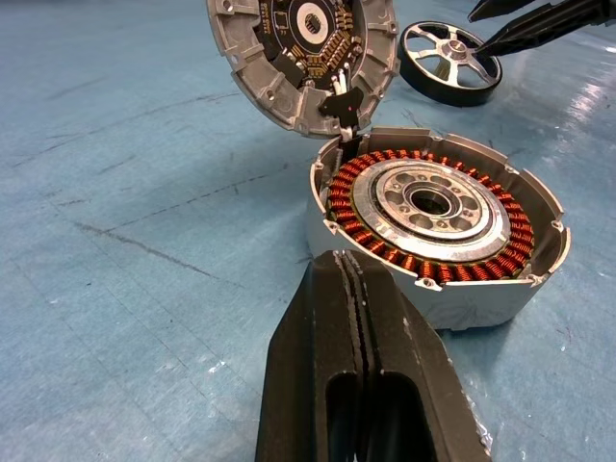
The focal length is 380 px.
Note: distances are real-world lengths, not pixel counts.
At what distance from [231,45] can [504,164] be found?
0.393 ft

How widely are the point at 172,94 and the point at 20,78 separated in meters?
0.095

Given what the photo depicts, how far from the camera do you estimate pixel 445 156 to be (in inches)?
6.90

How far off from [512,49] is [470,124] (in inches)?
3.39

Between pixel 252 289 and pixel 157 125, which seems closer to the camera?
pixel 252 289

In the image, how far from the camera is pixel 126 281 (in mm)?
134

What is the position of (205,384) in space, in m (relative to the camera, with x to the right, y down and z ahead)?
(-0.030, 0.045, 0.111)

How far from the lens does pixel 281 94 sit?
14.3cm

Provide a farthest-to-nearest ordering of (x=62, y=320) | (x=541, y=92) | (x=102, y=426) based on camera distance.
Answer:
(x=541, y=92) → (x=62, y=320) → (x=102, y=426)

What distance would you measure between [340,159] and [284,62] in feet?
0.148

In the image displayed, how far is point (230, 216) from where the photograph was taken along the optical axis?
16.4 centimetres

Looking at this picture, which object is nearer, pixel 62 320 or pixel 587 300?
pixel 62 320

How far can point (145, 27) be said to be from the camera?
1.073 feet

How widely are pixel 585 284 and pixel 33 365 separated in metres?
0.204

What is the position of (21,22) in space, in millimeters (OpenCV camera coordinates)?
(-231, -170, 303)

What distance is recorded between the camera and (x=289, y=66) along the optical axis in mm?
146

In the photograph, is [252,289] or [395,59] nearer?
[252,289]

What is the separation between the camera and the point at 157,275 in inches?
5.39

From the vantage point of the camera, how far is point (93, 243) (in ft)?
0.476

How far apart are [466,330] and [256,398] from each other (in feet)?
0.253

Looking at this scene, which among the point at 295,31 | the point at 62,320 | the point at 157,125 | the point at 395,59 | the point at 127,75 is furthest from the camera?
the point at 127,75

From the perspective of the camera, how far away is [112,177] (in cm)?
17.4

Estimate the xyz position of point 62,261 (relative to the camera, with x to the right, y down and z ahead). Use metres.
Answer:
(-0.089, 0.011, 0.137)
